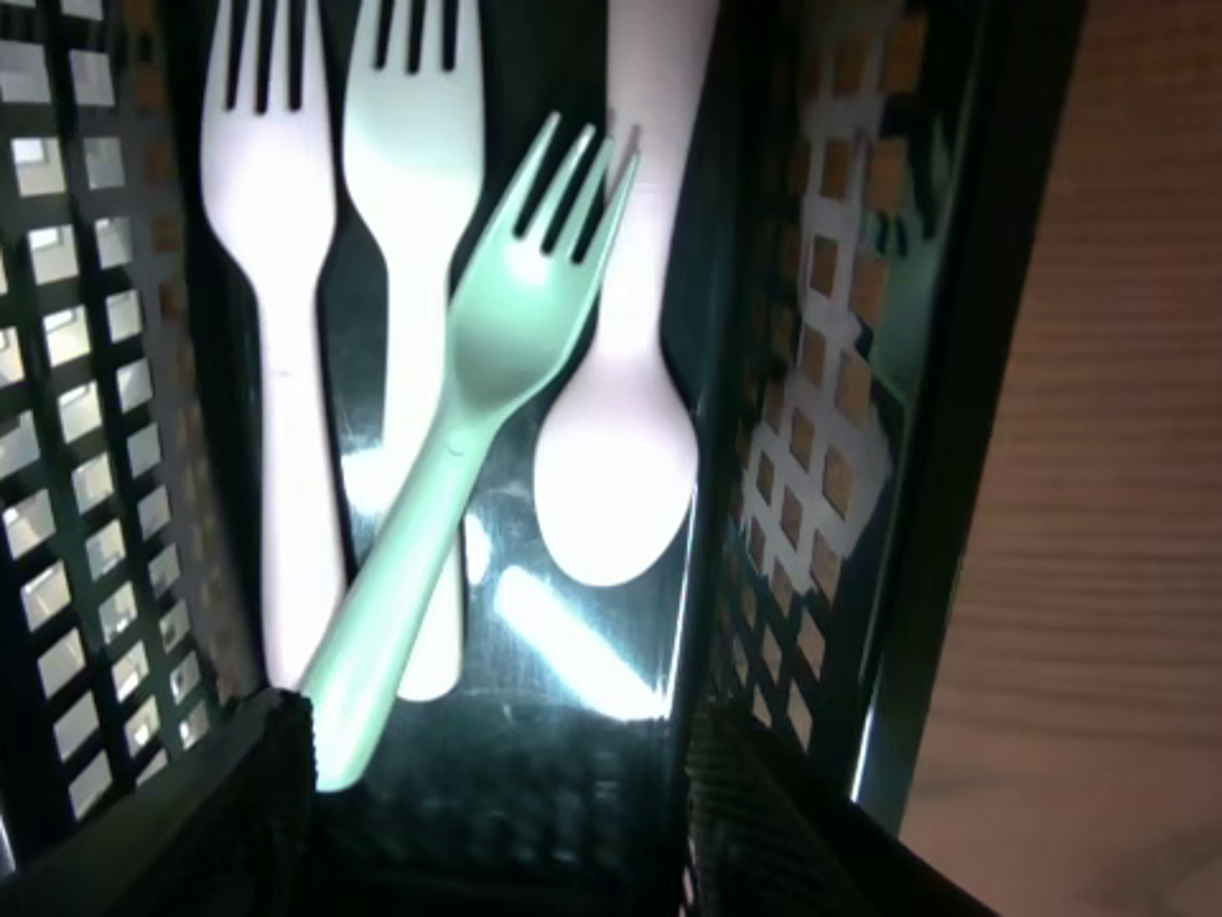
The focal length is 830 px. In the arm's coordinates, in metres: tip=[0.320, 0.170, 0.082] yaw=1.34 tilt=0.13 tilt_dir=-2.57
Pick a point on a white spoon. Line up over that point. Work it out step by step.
White spoon: at (614, 462)
Where the gripper would land: (537, 487)
Gap right in the image ≈ 0.016 m
Gap up in the image ≈ 0.007 m
Image right, in the arm's axes = (cos(yaw), sin(yaw)) = (cos(1.34), sin(1.34)) = (0.229, 0.973)
Image up, in the arm's axes = (-sin(yaw), cos(yaw)) = (-0.973, 0.229)
Move = gap right × image right + gap up × image up = 0.016 × (0.229, 0.973) + 0.007 × (-0.973, 0.229) = (-0.003, 0.017) m
New position = tip + move = (0.320, 0.170) + (-0.003, 0.017) = (0.317, 0.187) m
Length of the move = √((-0.003)² + 0.017²) = 0.017 m
Lined up before the move (within 0.02 m)? 0.017 < 0.02, so yes
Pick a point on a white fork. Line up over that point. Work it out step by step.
White fork: at (411, 141)
Where the gripper would land: (537, 487)
Gap right in the image ≈ -0.024 m
Gap up in the image ≈ 0.068 m
Image right, in the arm's axes = (cos(yaw), sin(yaw)) = (cos(1.34), sin(1.34)) = (0.229, 0.973)
Image up, in the arm's axes = (-sin(yaw), cos(yaw)) = (-0.973, 0.229)
Move = gap right × image right + gap up × image up = -0.024 × (0.229, 0.973) + 0.068 × (-0.973, 0.229) = (-0.072, -0.008) m
New position = tip + move = (0.320, 0.170) + (-0.072, -0.008) = (0.248, 0.162) m
Length of the move = √((-0.072)² + (-0.008)²) = 0.072 m
Lined up before the move (within 0.02 m)? 0.072 ≥ 0.02, so no
